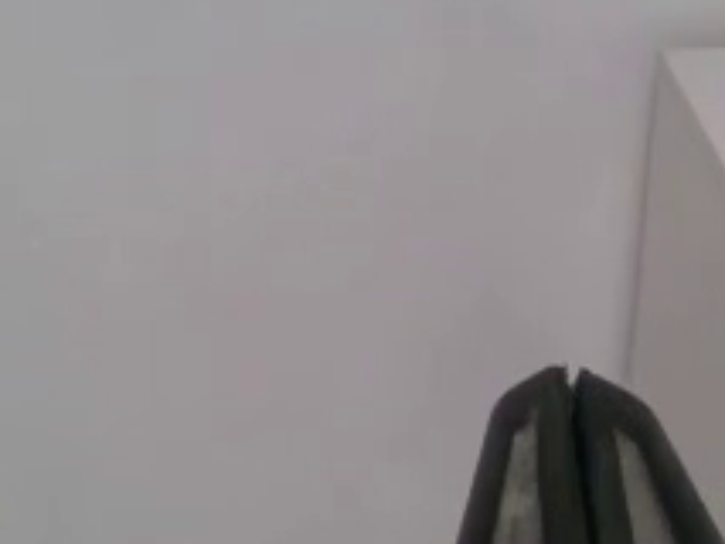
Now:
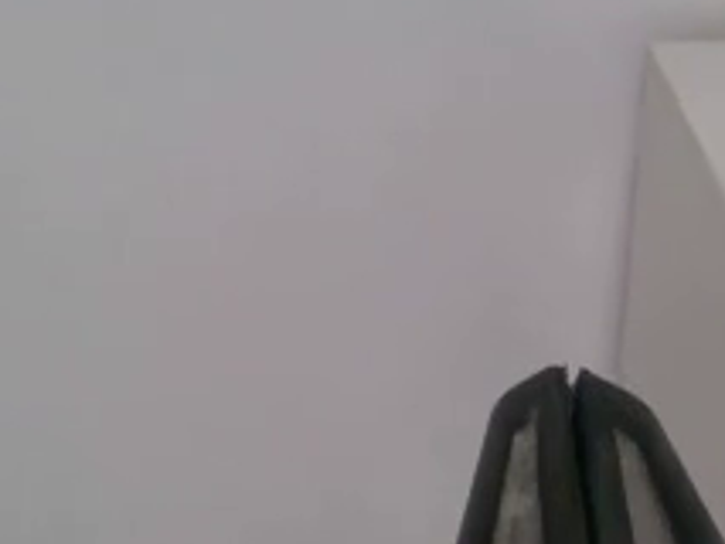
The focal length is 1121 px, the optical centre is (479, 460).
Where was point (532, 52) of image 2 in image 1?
[541, 61]
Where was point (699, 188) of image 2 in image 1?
[715, 198]
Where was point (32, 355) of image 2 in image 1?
[37, 369]
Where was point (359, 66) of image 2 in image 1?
[367, 76]
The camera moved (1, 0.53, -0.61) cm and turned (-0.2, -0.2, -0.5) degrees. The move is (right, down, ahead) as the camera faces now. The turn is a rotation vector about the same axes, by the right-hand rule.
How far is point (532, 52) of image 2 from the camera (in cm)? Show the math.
Match in image 1: (541, 61)
Lens distortion: small
Without the rotation = (541, 61) rotated by (0.2, 0.2, 0.5) degrees = (549, 57)
Parallax in x = 549 − 532 = 17 px
Pixels from centre = 549 − 479 = 70 px
Depth = (focal length × move right − pixels from centre × move ahead) / parallax = (1121 × 1 − 70 × (-0.61)) / 17 = (1121 − (-42.7)) / 17 = 1163.7 / 17 = 68.5 cm
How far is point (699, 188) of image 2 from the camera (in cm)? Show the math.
Match in image 1: (715, 198)
Lens distortion: small
Without the rotation = (715, 198) rotated by (0.2, 0.2, 0.5) degrees = (722, 196)
Parallax in x = 722 − 699 = 23 px
Pixels from centre = 722 − 479 = 243 px
Depth = (focal length × move right − pixels from centre × move ahead) / parallax = (1121 × 1 − 243 × (-0.61)) / 23 = (1121 − (-148.23)) / 23 = 1269.23 / 23 = 55.2 cm
